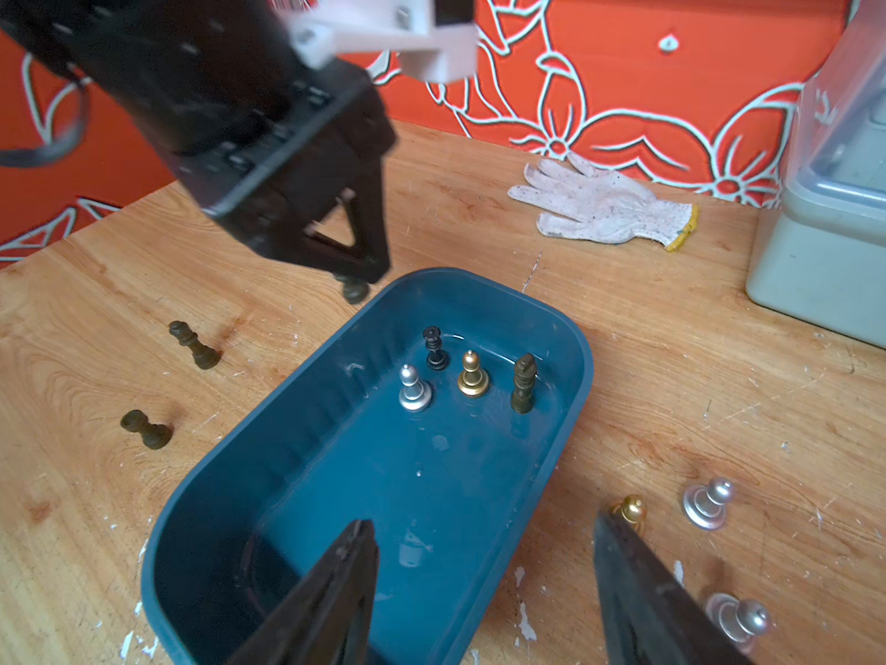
Which half of the picture (right or left) would you mask so that the white glove stays visible?
A) right B) left
B
Working leftmost-first in the camera view, which should be grasped before the other, the white glove or the silver pawn at (416, 393)?
A) the silver pawn B) the white glove
A
Does reaching the silver pawn at (416, 393) with the camera take a longer move than reaching the white glove?
A) yes B) no
B
If someone wrongly assumed the white glove and the silver pawn at (416, 393) were equally far from the camera, would they overestimate or underestimate how big the white glove is compared with the silver pawn at (416, 393)?
A) underestimate B) overestimate
A
